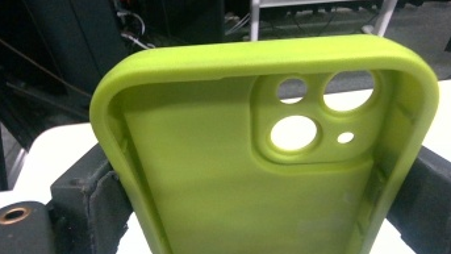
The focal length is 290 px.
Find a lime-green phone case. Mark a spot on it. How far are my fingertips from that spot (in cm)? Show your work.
Where the fingertips would meet: pixel (253, 145), depth ≈ 11.4 cm
Lime-green phone case: pixel (261, 213), depth ≈ 9.1 cm
Forward = object depth - fingertip depth = 9.1 - 11.4 = -2.3 cm
Right of the fingertips ≈ 0.1 cm
Down from the fingertips ≈ 2.0 cm
Distance = √(forward² + right² + down²) = √((-2.3)² + 0.1² + 2.0²) = 3.0 cm
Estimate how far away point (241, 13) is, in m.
1.743
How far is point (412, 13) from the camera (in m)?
1.919
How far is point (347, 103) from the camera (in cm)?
34.7
